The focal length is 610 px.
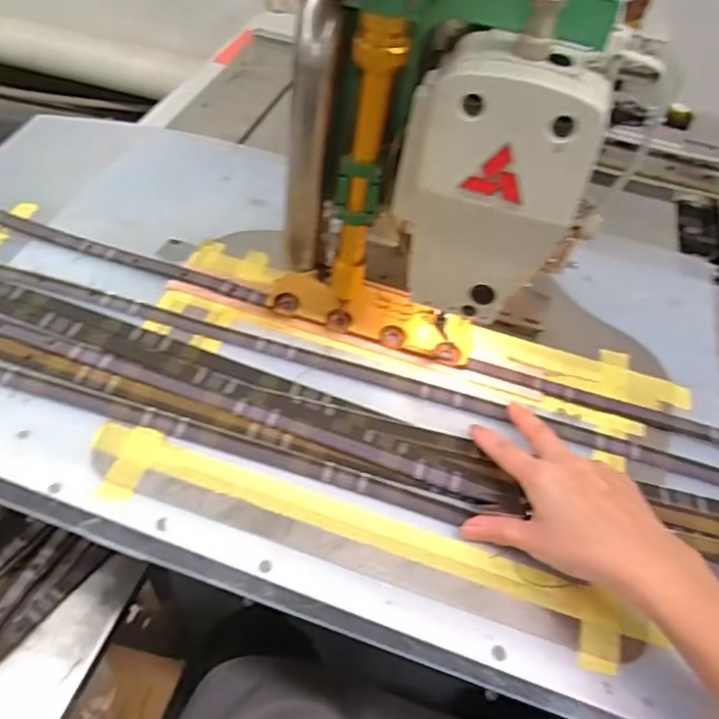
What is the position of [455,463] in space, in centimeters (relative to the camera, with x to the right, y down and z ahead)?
(7.1, 7.8, 46.1)

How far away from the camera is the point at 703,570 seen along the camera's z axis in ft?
1.153

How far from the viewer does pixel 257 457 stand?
1.475 ft

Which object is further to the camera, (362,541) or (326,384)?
(326,384)

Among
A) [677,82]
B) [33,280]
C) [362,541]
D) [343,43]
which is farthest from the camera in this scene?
[677,82]

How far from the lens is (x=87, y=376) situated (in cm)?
47.1

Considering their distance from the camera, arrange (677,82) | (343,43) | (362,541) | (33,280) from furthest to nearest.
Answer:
(677,82)
(33,280)
(362,541)
(343,43)

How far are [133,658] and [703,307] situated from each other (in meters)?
0.824

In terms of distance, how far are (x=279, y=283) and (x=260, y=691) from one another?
16.04 inches

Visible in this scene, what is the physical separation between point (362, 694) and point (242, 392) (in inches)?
15.00

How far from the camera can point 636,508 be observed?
384 millimetres

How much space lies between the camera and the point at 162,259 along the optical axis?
0.574 meters

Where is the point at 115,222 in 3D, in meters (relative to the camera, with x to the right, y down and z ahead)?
(-0.246, -0.137, 0.600)

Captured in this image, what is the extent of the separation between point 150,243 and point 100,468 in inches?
9.73

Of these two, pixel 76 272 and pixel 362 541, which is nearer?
pixel 362 541

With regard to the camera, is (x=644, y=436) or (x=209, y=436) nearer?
(x=209, y=436)

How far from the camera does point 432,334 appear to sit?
1.767 feet

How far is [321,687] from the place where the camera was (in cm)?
64.6

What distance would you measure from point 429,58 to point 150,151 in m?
0.394

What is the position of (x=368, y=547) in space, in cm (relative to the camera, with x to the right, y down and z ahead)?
(0.6, 12.9, 41.9)

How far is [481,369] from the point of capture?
0.533 metres

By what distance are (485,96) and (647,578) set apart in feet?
0.926

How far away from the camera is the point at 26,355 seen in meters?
0.477
